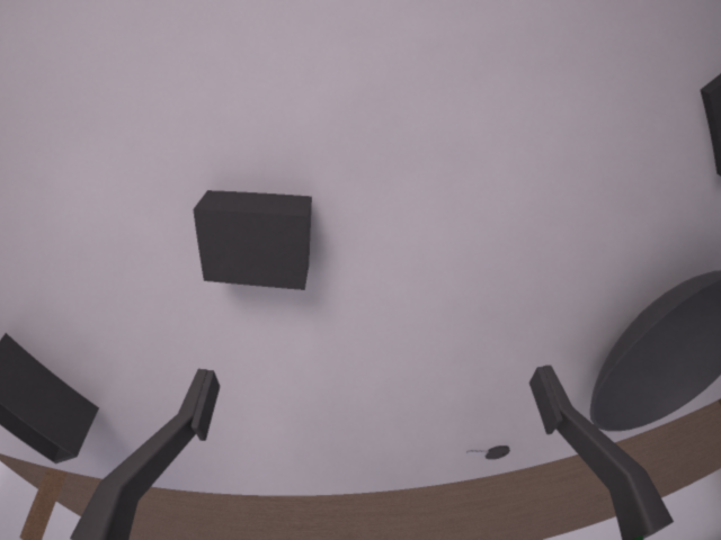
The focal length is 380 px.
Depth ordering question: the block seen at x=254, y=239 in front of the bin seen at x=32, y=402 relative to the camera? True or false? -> True.
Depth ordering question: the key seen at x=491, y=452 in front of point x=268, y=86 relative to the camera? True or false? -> False.
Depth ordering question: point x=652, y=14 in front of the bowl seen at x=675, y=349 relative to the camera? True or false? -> True.
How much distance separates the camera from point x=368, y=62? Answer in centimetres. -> About 14.1 cm from the camera.
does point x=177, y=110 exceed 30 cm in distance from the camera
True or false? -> False.
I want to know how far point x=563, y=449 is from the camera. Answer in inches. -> Roughly 13.7 in.
